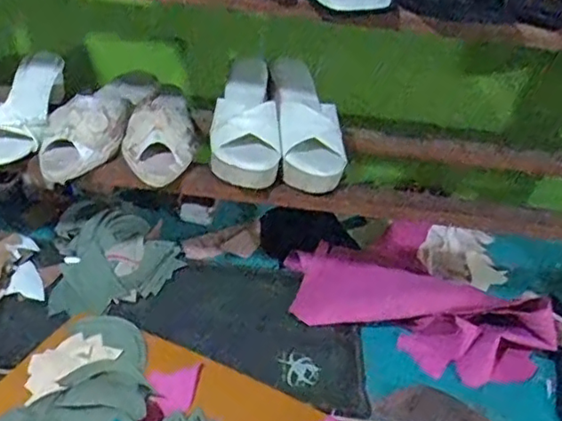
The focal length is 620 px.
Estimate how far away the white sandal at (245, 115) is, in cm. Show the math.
Edge pixels: (243, 58), (246, 188)
Physical span ≈ 16.8 cm
Span in pixels = √((246 − 243)² + (188 − 58)²) = 130 px
Depth = focal length × physical span / span in pixels = 620 × 16.8 / 130 = 80.1 cm
